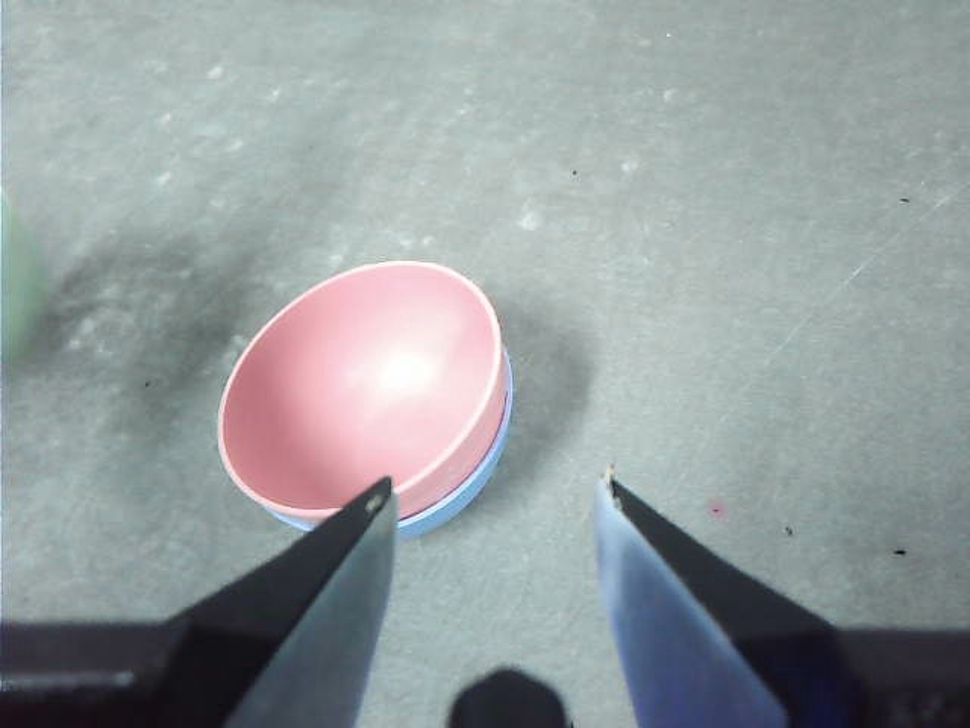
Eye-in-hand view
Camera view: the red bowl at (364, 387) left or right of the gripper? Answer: Left, as far as I can tell.
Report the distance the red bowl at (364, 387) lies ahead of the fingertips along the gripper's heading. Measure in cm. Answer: 26.4 cm ahead.
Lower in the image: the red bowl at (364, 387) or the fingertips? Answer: The fingertips are lower in the image.
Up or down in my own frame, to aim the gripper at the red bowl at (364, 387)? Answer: Move down.
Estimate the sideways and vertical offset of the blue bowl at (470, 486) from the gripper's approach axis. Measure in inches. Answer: Shift 0.5 in left and 3.9 in down.
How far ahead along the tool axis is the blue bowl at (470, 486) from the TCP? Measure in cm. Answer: Approx. 16.5 cm.
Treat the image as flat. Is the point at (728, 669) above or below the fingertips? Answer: In the image, the point at (728, 669) is below the fingertips.
